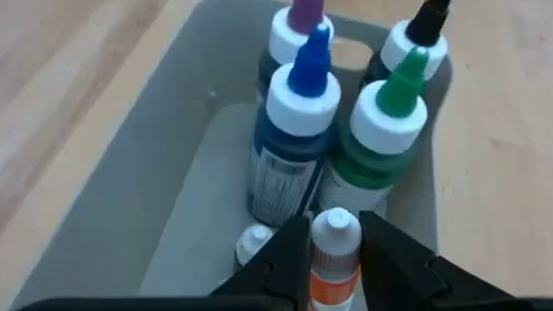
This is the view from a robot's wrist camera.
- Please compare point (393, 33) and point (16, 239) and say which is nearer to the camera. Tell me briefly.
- Should be point (393, 33).
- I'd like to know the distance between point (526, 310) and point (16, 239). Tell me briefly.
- Roughly 0.224 m.
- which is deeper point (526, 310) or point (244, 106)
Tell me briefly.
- Point (244, 106) is more distant.
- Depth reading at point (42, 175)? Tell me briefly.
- Point (42, 175) sits about 0.212 m away.
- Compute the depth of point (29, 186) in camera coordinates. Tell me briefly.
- 0.207 m.
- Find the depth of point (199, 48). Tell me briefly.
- Maybe 0.194 m.
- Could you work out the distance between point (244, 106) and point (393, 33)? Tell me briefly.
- Roughly 0.120 m in a straight line.
